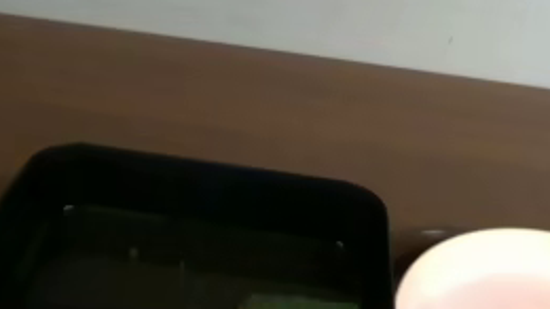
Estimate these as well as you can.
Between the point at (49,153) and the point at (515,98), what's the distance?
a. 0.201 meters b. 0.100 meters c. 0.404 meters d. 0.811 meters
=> c
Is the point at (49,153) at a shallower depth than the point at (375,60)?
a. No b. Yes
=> b
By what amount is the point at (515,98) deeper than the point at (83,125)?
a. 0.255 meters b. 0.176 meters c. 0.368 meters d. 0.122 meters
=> d
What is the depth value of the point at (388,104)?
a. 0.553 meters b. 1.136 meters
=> a
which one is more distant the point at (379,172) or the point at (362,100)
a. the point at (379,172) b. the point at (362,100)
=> b
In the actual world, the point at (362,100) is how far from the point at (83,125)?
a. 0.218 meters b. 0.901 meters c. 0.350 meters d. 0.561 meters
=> a
